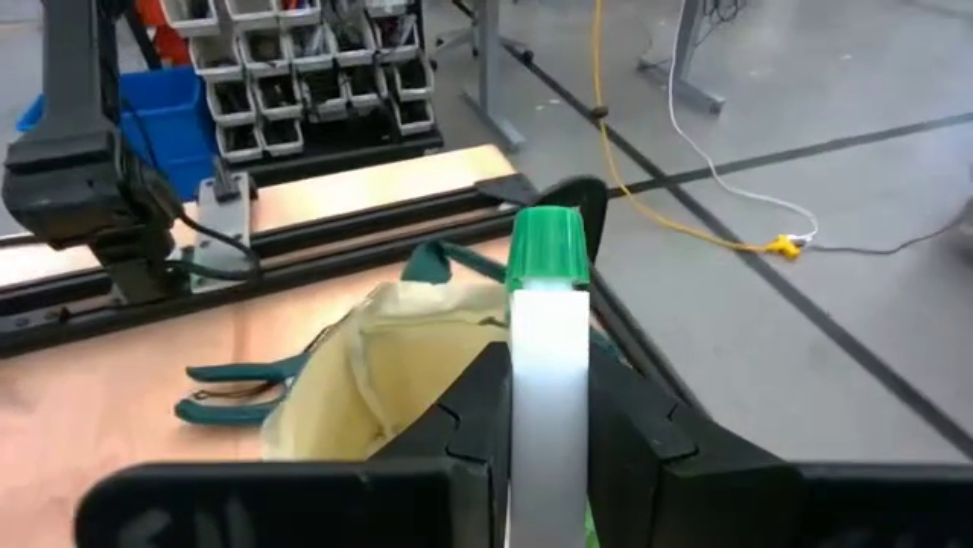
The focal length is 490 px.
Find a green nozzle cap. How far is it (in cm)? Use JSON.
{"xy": [549, 248], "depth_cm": 9.3}
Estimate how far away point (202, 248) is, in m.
0.460
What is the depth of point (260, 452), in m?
0.342
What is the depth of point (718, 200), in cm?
203.6
